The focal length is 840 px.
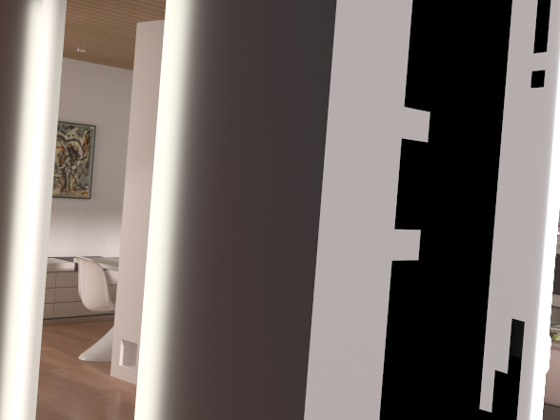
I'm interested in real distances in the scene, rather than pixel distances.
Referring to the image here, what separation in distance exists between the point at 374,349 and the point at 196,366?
53cm

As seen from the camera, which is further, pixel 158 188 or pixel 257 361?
pixel 158 188

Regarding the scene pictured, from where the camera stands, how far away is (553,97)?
3156mm

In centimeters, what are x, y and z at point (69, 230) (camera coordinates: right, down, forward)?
(-225, 22, 911)

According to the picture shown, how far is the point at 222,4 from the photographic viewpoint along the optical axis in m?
2.48

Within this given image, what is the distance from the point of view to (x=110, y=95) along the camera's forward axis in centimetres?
935

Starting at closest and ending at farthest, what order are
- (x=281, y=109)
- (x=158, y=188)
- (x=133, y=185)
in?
(x=281, y=109), (x=158, y=188), (x=133, y=185)

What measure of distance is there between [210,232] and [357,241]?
0.45m

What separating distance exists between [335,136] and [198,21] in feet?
2.08

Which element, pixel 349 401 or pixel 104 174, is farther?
pixel 104 174

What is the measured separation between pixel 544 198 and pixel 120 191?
275 inches

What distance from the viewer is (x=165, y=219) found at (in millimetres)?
2632

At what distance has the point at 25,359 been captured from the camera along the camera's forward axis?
10.6 feet

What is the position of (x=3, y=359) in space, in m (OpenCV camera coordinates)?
(-1.05, 0.57, 3.25)

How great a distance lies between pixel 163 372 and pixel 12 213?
1.03m

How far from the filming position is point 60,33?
3.21m

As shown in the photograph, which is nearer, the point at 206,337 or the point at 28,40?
the point at 206,337

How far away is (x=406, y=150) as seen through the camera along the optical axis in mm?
2472

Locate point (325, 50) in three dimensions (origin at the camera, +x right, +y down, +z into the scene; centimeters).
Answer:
(12, -42, 221)

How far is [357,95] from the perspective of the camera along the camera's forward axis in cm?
228

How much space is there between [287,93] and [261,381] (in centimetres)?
79

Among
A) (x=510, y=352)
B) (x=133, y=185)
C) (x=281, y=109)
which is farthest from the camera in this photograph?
(x=133, y=185)

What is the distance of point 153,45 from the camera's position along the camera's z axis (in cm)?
629
